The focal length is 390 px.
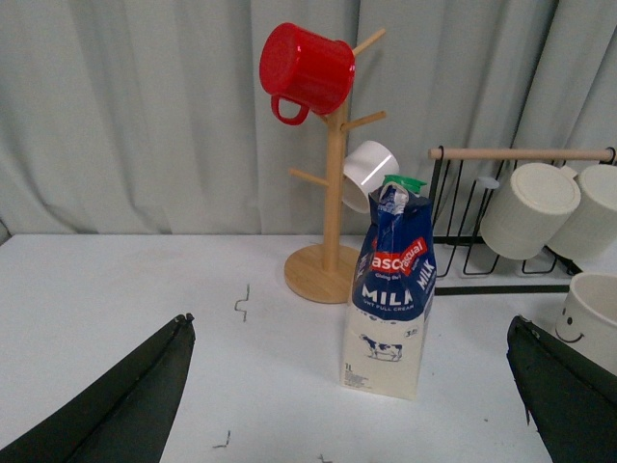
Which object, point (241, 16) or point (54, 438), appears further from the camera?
point (241, 16)

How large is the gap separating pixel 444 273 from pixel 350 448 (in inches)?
10.98

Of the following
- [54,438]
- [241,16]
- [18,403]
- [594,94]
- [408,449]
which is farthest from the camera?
[594,94]

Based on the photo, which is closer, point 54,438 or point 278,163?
point 54,438

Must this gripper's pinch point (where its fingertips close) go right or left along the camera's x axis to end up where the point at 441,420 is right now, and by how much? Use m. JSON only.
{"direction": "right", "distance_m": 0.115}

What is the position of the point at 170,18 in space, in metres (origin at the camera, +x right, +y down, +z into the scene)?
(-0.154, -0.245, 0.427)

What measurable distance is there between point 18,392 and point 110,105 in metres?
0.340

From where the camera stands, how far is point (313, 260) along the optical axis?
0.545m

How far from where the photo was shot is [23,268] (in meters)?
0.541

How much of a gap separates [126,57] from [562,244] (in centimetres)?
57.6

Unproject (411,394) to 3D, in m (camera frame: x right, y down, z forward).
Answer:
(0.099, 0.150, 0.369)

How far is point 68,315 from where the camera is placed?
465 millimetres

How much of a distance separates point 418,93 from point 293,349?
1.144 feet

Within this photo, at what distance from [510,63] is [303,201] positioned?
0.321 meters

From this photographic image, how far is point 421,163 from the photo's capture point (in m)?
0.548

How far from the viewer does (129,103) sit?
1.612 ft

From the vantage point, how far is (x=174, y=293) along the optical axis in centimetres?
50.2

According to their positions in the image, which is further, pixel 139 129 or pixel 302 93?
pixel 139 129

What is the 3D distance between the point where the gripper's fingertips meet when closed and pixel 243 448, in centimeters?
28.8

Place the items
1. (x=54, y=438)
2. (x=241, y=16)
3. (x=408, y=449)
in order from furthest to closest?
1. (x=241, y=16)
2. (x=408, y=449)
3. (x=54, y=438)

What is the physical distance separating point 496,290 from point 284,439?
340 millimetres

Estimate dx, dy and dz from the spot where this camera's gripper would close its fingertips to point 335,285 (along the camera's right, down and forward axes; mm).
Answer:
(27, 40, 400)

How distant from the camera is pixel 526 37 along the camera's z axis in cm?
45.2

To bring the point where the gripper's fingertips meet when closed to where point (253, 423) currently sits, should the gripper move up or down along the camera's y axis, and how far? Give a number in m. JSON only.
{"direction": "down", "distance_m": 0.149}

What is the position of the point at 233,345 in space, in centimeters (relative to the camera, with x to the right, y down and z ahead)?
(-8.3, 12.1, 42.9)

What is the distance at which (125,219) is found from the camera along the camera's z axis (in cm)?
59.8

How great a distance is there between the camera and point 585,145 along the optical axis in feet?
1.709
